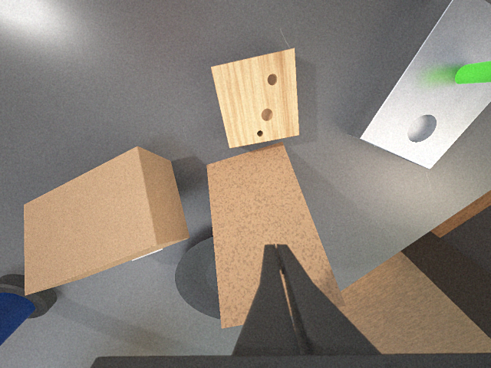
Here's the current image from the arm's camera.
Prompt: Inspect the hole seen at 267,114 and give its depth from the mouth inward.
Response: around 0.006 m

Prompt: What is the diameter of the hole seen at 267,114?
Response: around 0.011 m

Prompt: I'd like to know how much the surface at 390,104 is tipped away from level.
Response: around 0 degrees

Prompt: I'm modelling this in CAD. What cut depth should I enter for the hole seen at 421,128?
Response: around 0.007 m

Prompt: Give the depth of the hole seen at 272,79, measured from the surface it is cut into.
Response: around 0.008 m

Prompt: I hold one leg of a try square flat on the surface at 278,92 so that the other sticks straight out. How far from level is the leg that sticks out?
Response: around 90 degrees

